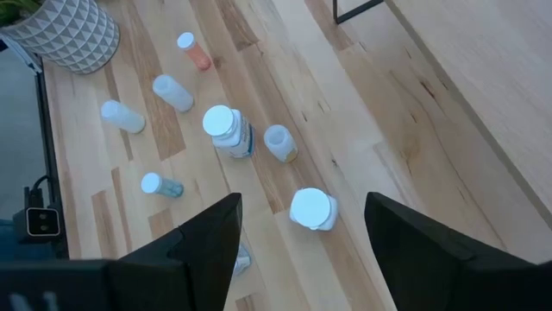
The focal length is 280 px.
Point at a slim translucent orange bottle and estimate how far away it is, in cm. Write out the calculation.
Location: (186, 42)
Edge pixels: (181, 35), (209, 66)
Size in pixels = √((209 − 181)² + (66 − 35)²) = 42 px
True size ≈ 6.2 cm
Distance from the camera = focal length × true size / size in pixels = 280 × 6.2 / 42 = 41.3 cm
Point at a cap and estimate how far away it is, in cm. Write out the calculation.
Location: (217, 117)
Edge pixels: (218, 105), (218, 136)
Size in pixels = 136 − 105 = 31 px
True size ≈ 3.8 cm
Distance from the camera = focal length × true size / size in pixels = 280 × 3.8 / 31 = 34.3 cm
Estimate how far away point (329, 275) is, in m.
0.34
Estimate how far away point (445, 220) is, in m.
0.33
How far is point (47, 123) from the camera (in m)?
0.51
